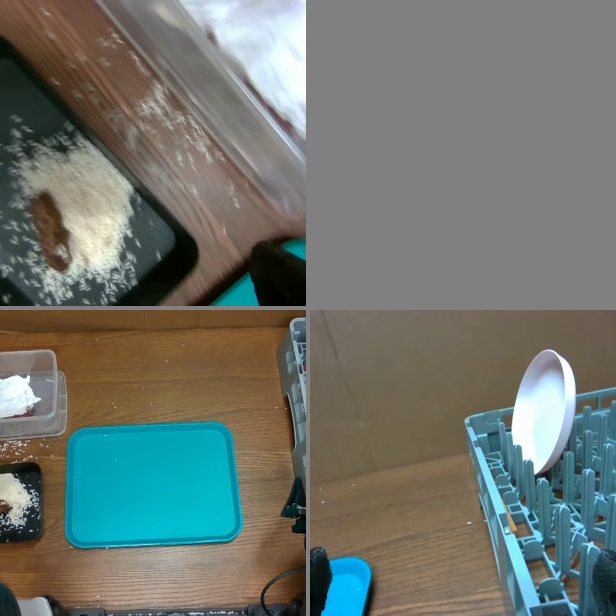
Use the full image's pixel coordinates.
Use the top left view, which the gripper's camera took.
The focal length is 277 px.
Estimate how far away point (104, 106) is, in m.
0.27
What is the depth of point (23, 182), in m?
0.26
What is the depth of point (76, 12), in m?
0.26
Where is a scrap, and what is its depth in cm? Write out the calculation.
Location: (52, 231)
Edge pixels: (41, 192), (63, 272)
Apparent span = sqrt((63 - 41)^2 + (272 - 192)^2) = 83 px
True span: about 7.9 cm
Depth = focal length * true span / apparent span = 277 * 7.9 / 83 = 26.4 cm
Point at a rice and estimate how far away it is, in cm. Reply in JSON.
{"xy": [82, 191], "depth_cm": 26.4}
